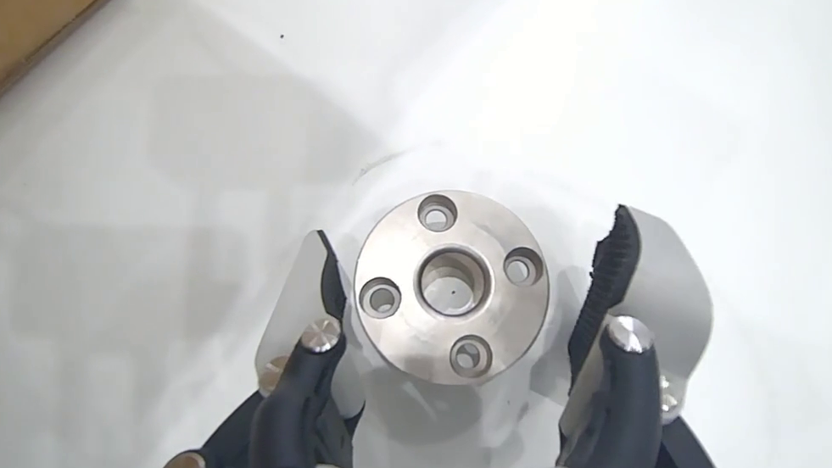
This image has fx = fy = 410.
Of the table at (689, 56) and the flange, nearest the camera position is the flange.
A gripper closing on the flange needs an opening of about five centimetres.
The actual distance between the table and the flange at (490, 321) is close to sixteen centimetres.
